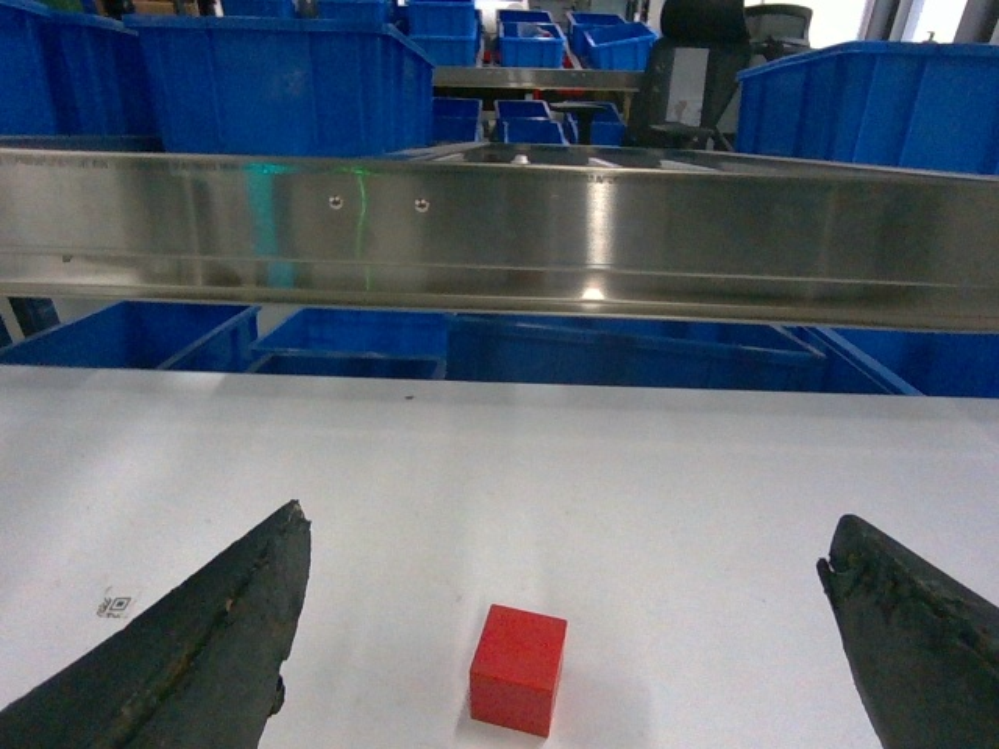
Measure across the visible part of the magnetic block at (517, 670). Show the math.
True size ≈ 3.4 cm
Endpoints: (473, 660), (557, 679)
Size in the image = sqrt((557 - 473)^2 + (679 - 660)^2) = 86 px
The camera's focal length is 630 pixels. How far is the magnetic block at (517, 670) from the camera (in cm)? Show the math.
Depth = focal length * true size / size in the image = 630 * 3.4 / 86 = 24.9 cm
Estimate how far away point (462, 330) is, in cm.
75.8
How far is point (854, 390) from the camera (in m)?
0.740
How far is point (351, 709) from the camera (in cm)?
27.2
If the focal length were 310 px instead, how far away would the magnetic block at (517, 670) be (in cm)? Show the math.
Depth = focal length * true size / size in the image = 310 * 3.4 / 86 = 12.3 cm
